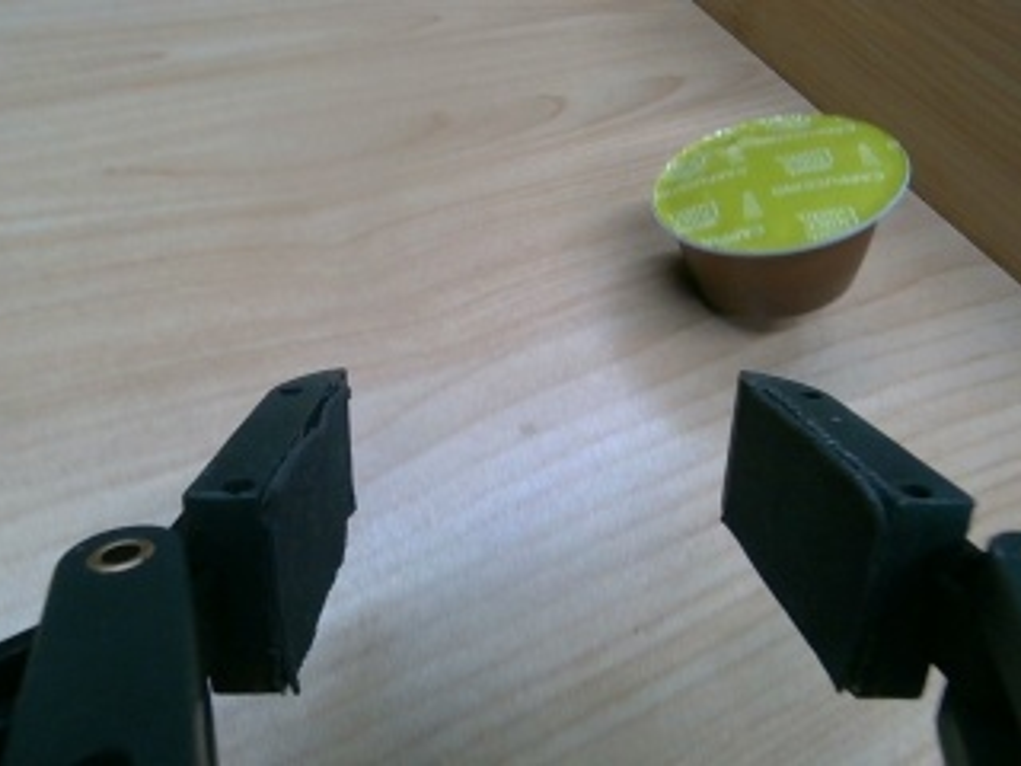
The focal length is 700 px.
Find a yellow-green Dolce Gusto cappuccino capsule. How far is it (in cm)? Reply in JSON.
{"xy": [773, 196], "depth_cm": 15.0}
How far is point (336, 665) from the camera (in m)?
0.121
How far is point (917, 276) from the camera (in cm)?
19.5
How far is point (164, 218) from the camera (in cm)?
18.0
